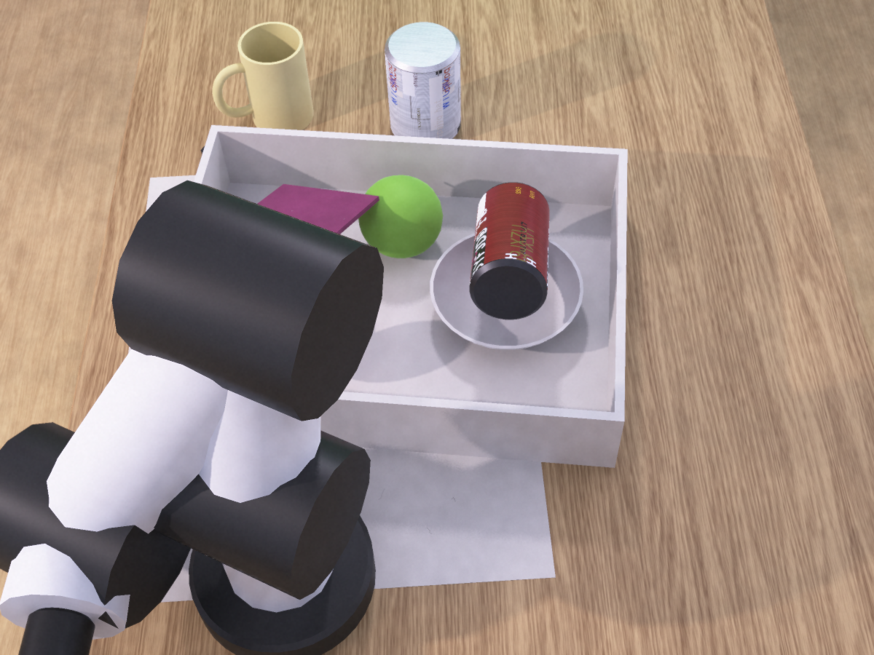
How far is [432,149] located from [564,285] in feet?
0.60

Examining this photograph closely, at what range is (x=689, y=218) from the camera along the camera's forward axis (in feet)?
3.68

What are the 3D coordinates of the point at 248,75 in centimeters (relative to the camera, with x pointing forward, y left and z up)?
(114.6, 18.9, 25.3)

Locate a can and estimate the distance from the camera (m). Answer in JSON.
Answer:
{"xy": [510, 252], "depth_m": 0.949}

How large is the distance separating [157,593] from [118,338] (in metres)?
0.31

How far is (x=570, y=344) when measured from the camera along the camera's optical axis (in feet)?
3.38

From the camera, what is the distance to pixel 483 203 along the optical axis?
3.373ft

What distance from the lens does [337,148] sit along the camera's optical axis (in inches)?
43.43

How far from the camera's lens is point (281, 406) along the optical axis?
641mm

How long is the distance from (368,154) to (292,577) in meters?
0.50

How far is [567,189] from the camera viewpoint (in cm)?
111.6

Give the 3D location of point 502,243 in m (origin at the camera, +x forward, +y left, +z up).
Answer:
(0.960, -0.055, 0.071)

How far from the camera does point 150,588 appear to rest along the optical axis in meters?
0.81

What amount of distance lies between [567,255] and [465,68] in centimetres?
31.3

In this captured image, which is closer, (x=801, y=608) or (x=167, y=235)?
(x=167, y=235)

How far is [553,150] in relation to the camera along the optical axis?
107.5cm

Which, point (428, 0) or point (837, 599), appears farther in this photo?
point (428, 0)

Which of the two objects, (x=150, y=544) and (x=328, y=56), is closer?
(x=150, y=544)
